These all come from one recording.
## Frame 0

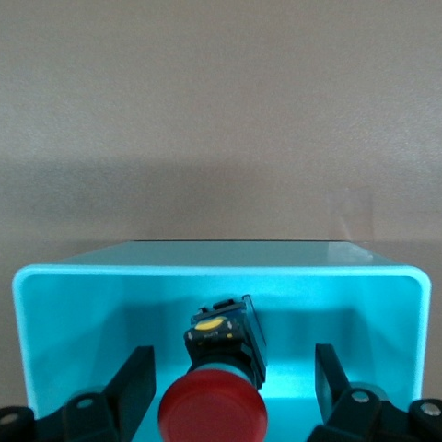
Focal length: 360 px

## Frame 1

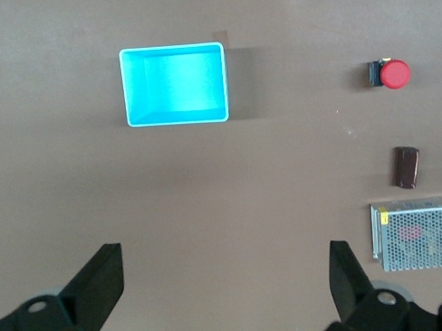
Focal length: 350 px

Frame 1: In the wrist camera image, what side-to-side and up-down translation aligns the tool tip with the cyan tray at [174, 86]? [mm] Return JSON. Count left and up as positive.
{"left_mm": 110, "up_mm": 77}
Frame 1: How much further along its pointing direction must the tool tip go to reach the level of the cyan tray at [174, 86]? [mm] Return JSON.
{"answer_mm": 400}
